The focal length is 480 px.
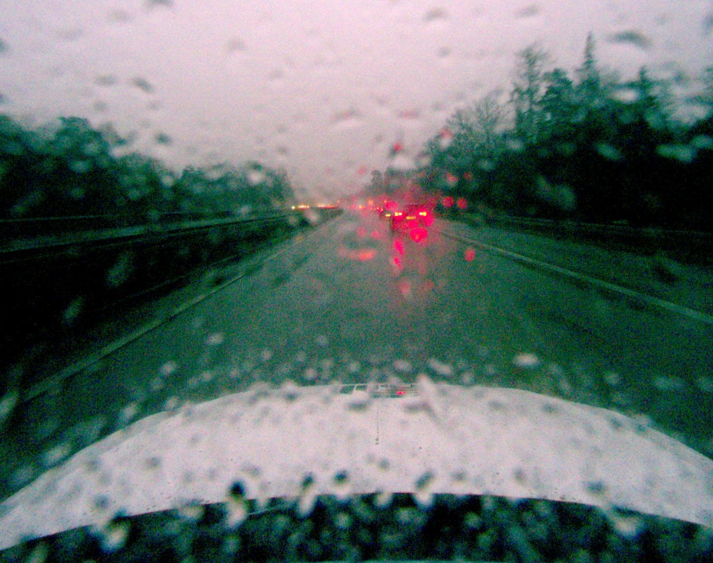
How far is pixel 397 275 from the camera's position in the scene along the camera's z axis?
10.1 m

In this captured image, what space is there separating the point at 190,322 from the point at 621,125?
27303 millimetres

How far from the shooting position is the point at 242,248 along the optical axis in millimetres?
15623

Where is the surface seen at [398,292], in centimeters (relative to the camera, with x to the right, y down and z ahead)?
(75, 16, 852)

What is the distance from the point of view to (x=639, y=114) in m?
50.7

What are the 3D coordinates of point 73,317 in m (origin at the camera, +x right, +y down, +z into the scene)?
(-3.71, 0.44, 6.57)

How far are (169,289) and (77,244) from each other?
172 cm

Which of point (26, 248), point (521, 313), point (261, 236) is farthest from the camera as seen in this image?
point (261, 236)

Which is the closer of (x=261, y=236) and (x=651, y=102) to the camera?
(x=261, y=236)

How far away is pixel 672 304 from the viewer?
7.09 metres

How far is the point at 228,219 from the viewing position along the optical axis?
1782 centimetres

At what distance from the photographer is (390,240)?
77.1 feet

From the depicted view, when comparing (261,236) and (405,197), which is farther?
(405,197)

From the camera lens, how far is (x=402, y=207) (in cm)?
2327

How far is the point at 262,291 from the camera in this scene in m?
8.69

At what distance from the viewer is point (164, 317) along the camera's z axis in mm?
6774

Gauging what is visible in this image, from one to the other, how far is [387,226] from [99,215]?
15897mm

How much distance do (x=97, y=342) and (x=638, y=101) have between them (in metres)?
60.0

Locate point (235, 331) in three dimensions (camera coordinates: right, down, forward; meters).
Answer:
(-1.48, 0.58, 6.11)

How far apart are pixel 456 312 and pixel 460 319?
36cm

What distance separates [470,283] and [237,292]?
4.24 m

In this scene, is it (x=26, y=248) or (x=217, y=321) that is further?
(x=26, y=248)

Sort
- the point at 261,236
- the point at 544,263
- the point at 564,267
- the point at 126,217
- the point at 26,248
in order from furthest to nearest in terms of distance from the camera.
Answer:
the point at 261,236 > the point at 544,263 > the point at 564,267 > the point at 126,217 > the point at 26,248
